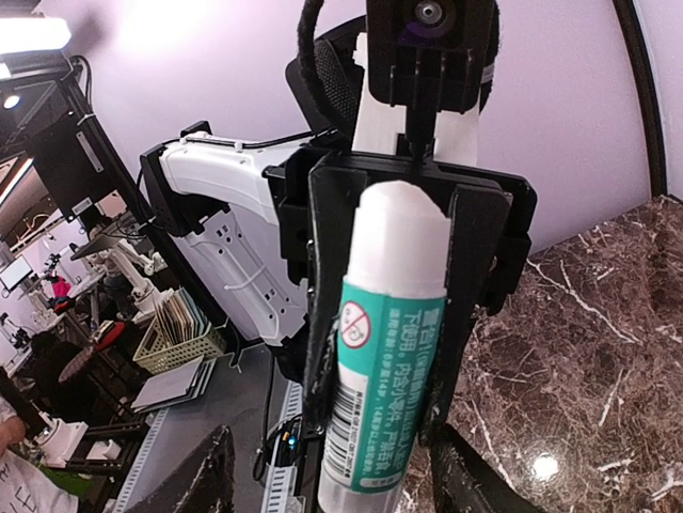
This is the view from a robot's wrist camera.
> Depth estimate for the glue stick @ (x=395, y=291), please. Tell me briefly.
Maybe 72mm.
> Must the end effector translate rightward to align with the glue stick? Return a boolean.
true
> Figure out whether the small white cap @ (x=401, y=230) lies left or right of the hand. Tell me briefly.
Right, that's it.
